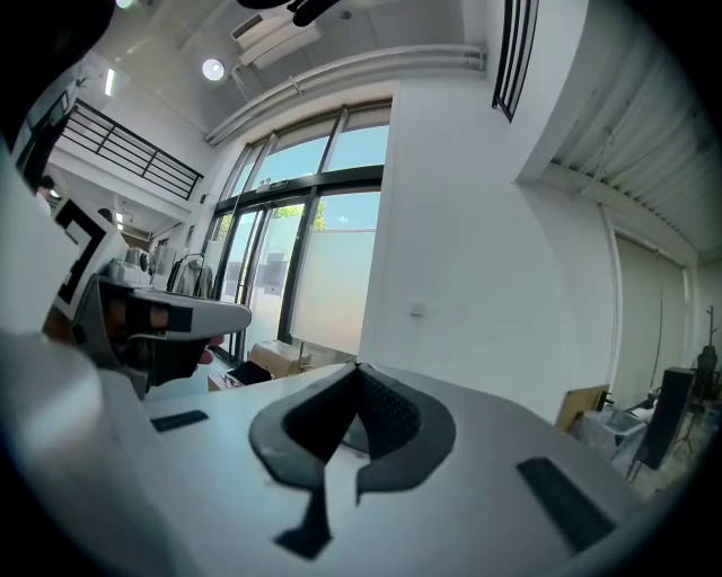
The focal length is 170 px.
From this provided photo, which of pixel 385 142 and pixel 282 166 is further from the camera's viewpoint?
pixel 282 166

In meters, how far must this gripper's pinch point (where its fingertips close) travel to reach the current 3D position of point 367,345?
1.133

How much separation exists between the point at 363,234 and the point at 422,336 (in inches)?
43.18

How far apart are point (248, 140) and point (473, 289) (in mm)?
5269

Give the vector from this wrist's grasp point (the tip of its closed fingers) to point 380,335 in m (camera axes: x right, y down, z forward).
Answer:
(0.146, 0.321, 1.056)

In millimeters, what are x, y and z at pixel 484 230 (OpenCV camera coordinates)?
(908, -383, 1058)

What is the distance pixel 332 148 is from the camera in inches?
79.23

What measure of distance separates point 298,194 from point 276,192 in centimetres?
40.1

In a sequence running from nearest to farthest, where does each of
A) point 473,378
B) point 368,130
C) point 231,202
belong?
point 473,378 < point 368,130 < point 231,202

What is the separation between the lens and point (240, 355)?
1906 mm

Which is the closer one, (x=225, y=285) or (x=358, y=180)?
(x=358, y=180)

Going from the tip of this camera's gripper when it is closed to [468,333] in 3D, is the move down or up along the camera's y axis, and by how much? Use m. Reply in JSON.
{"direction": "down", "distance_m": 0.284}

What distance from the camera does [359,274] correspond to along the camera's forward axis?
5.192ft

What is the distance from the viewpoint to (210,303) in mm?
83

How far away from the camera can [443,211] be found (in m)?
1.170

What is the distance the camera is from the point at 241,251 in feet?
7.354

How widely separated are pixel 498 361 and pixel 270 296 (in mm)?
2293

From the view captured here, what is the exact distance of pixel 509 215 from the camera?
101.0 cm

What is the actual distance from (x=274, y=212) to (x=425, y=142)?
2.103m

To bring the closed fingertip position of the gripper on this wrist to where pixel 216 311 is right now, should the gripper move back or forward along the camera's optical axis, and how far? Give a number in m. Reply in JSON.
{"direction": "back", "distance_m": 0.023}

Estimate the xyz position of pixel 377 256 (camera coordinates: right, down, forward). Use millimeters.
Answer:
(123, -197, 1263)

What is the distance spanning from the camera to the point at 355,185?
71.00 inches

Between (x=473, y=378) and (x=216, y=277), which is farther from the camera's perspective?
(x=216, y=277)

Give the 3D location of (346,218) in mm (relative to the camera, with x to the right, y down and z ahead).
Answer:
(-155, -711, 1798)

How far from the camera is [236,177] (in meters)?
2.925

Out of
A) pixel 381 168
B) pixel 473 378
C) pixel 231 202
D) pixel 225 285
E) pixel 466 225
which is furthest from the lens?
pixel 231 202

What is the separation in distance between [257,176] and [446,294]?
3564 mm
